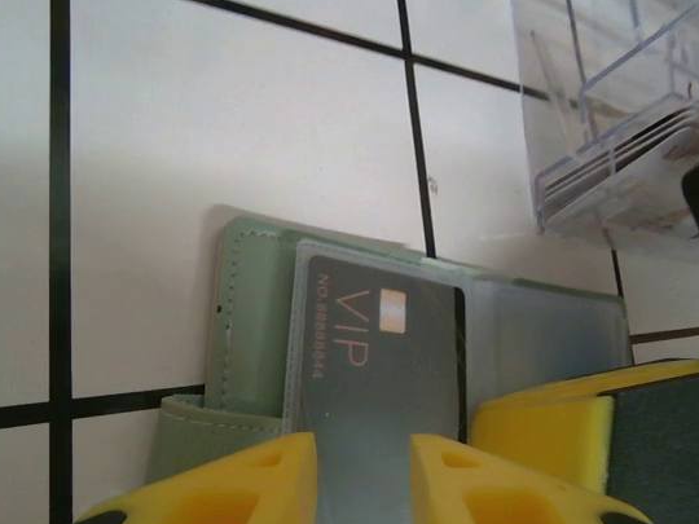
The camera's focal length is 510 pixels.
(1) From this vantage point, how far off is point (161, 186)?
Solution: about 0.12 m
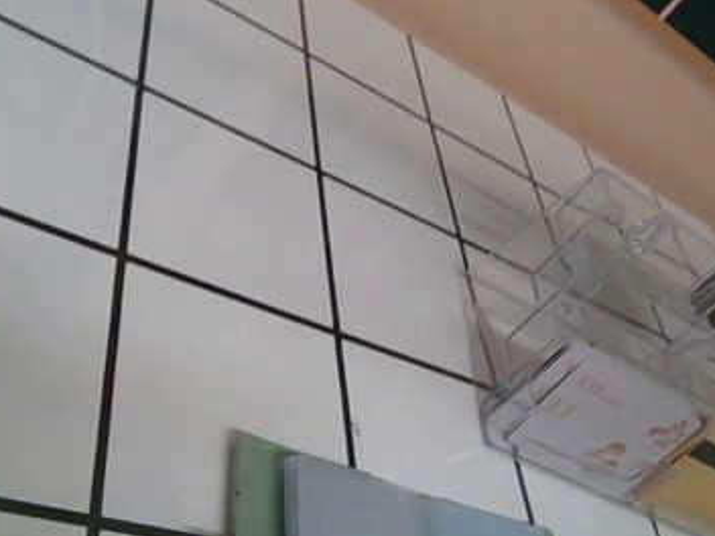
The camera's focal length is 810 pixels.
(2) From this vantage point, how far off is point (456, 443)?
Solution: about 0.35 m
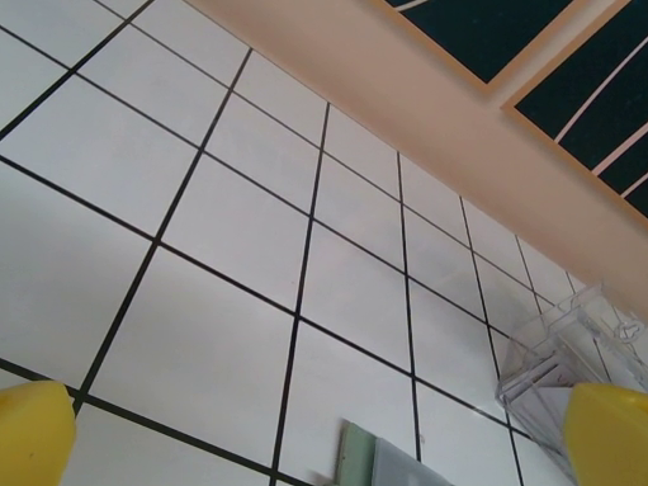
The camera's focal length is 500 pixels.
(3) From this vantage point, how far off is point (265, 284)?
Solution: about 0.32 m
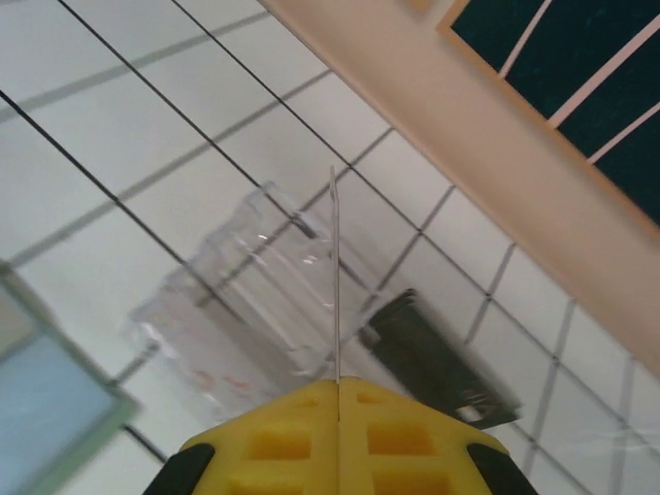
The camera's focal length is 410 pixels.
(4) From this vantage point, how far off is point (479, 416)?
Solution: about 0.23 m
